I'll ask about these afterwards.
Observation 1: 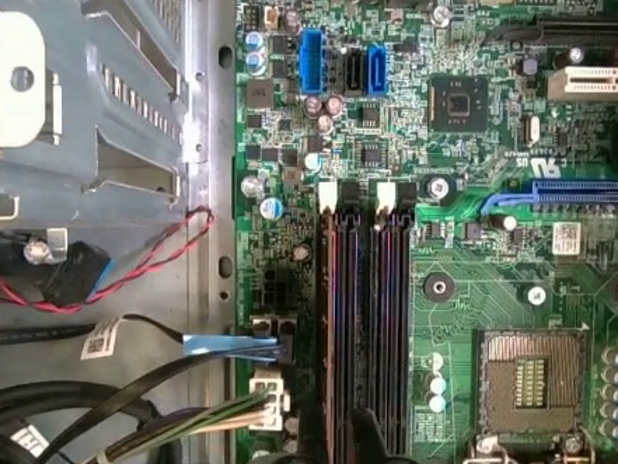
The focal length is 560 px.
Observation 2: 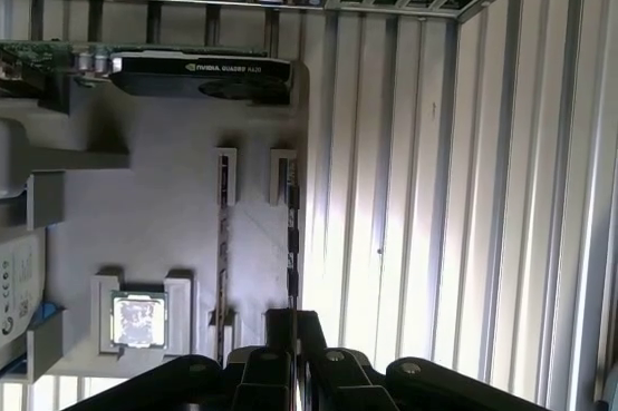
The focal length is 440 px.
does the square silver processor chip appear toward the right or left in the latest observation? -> left
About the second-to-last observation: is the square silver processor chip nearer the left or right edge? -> right
